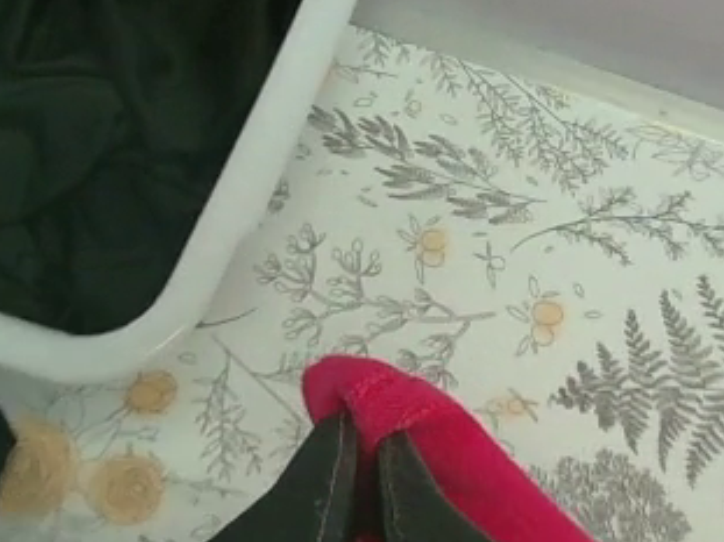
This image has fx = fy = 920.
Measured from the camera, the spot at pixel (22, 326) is 0.264 m away.
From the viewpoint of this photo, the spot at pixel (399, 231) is 0.397 m away.
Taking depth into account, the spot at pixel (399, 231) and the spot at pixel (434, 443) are 0.253 m apart.
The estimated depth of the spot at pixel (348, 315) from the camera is 0.381 m.
